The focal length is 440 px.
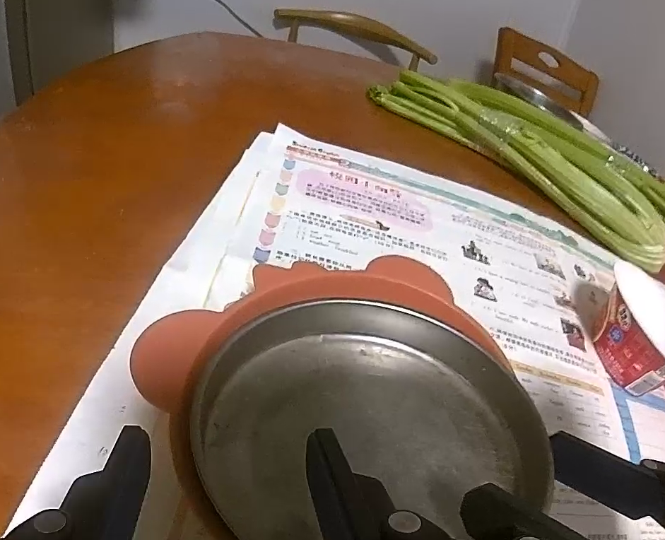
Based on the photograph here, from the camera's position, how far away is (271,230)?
274mm

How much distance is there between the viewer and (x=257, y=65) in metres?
0.53

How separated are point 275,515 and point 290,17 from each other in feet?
4.53

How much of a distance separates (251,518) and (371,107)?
1.567ft

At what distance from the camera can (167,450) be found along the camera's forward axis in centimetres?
15.5

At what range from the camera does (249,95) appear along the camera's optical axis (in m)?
0.44

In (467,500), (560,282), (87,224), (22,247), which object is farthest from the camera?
(560,282)

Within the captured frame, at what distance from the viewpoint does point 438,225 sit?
33.8 cm

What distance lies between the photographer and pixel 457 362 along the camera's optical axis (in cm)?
17.5

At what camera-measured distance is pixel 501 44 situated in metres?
1.12

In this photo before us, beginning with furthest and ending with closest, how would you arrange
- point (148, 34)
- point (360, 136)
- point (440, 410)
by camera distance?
point (148, 34)
point (360, 136)
point (440, 410)

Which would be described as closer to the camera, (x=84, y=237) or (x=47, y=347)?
(x=47, y=347)

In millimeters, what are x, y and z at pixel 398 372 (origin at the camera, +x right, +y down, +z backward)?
(27, 40, -169)

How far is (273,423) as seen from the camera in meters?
0.14

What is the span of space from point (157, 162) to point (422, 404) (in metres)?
0.25

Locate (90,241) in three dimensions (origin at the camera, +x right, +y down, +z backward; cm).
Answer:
(-13.9, -2.0, -22.6)

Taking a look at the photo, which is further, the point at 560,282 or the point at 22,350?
the point at 560,282

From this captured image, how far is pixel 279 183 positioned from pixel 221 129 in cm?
9.5

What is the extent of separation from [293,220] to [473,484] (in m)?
0.20

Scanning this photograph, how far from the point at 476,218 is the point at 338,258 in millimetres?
161

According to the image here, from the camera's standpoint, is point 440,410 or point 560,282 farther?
point 560,282

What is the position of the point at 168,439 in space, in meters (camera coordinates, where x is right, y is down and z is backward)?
(-0.065, 0.069, -0.157)

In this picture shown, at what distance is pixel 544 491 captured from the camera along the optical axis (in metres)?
0.13
